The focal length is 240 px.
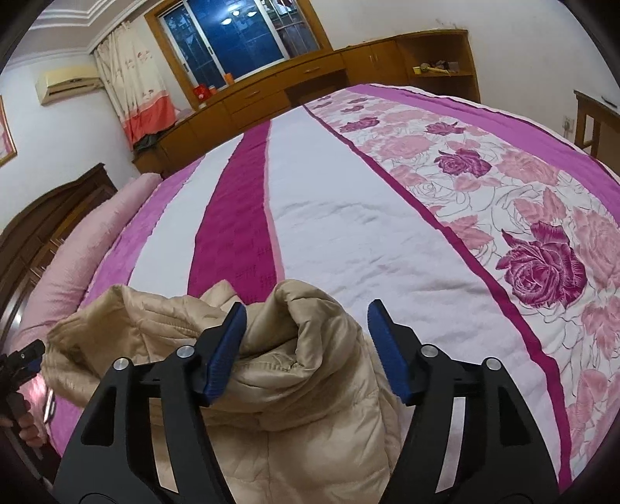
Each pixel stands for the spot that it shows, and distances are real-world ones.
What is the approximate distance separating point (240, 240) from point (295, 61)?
2.099 metres

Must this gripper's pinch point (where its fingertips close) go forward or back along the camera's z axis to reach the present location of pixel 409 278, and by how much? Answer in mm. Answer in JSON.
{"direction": "forward", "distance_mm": 94}

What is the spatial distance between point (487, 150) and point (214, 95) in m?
2.529

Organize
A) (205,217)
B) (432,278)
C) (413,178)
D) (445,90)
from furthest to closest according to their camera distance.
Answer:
(445,90) → (205,217) → (413,178) → (432,278)

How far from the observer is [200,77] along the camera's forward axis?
188.1 cm

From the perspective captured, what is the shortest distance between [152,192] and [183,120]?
0.881m

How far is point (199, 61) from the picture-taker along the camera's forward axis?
1.755m

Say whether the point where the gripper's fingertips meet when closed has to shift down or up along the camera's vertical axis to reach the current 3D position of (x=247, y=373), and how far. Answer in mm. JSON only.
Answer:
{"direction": "down", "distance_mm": 22}

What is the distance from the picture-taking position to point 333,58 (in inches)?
61.55

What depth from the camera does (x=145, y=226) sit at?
79.5 cm

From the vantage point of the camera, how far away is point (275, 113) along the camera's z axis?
72.33 inches

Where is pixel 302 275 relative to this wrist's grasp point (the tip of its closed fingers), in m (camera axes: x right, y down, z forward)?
(-0.007, -0.002, 0.161)

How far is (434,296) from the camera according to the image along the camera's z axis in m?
0.197

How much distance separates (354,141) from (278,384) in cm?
53.0

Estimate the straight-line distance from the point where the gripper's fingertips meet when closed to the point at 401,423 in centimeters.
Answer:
11.9

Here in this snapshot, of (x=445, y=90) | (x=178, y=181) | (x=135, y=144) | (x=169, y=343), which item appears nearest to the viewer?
(x=169, y=343)

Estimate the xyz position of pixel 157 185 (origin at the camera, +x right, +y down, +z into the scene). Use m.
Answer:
(-1.075, -0.447, 1.413)

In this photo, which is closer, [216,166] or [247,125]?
[216,166]

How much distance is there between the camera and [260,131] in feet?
3.604

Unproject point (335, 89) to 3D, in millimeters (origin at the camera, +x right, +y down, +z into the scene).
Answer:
(268, -1482, 1842)

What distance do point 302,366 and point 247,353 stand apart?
3.1 cm

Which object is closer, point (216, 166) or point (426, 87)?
point (216, 166)

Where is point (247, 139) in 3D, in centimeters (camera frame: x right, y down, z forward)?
(-30.5, -55.5, 109.6)

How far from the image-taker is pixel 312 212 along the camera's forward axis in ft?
1.220

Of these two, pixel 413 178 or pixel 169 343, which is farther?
pixel 413 178

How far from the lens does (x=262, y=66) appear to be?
75.75 inches

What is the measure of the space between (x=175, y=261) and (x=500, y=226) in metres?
0.580
